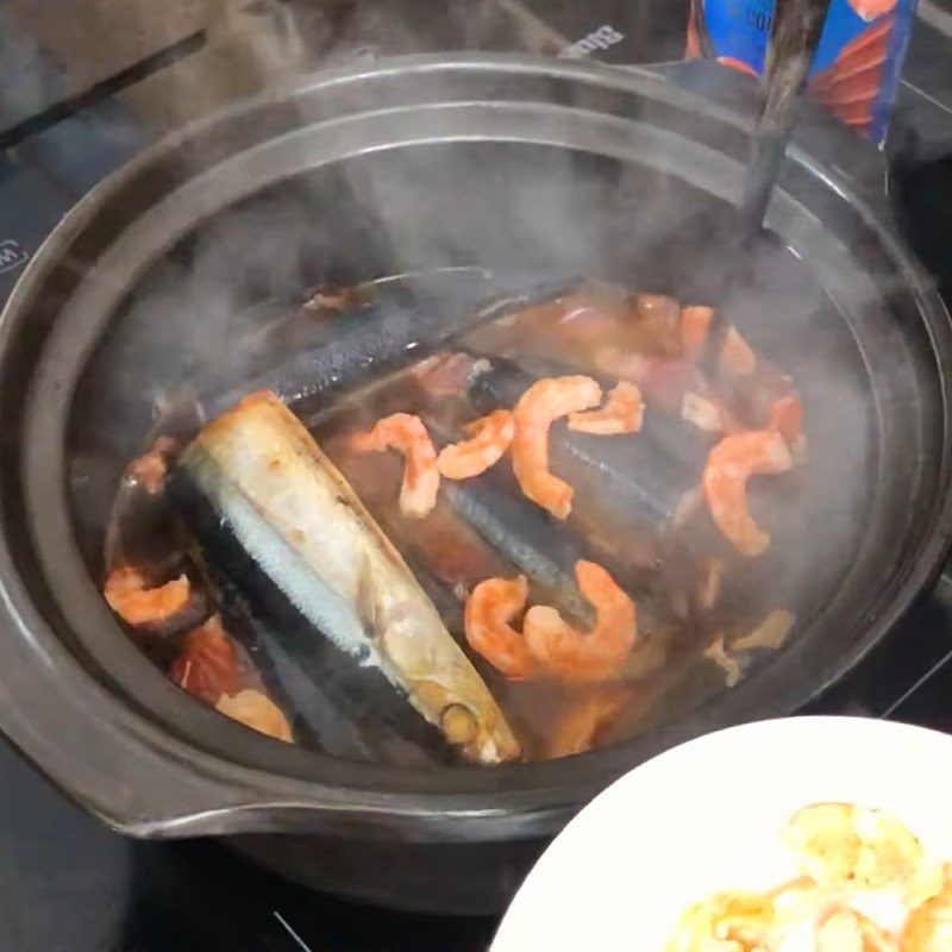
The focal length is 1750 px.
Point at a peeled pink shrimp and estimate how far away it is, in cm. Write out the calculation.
Pixel: (537, 437)
Endpoints: (534, 501), (558, 377)
Size in pixels = sqrt((558 - 534)**2 + (501 - 377)**2) = 126 px
Real size ~ 3.4 cm
Depth = focal length * real size / size in pixels = 1750 * 3.4 / 126 = 47.2 cm
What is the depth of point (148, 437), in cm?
50.1
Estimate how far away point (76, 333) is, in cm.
45.6
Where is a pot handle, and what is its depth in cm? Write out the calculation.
Pixel: (806, 124)
Endpoints: (622, 67), (887, 179)
Size in pixels = sqrt((887 - 622)**2 + (179 - 67)**2) = 288 px
Real size ~ 7.8 cm
Depth = focal length * real size / size in pixels = 1750 * 7.8 / 288 = 47.4 cm
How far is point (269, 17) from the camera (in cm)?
62.4
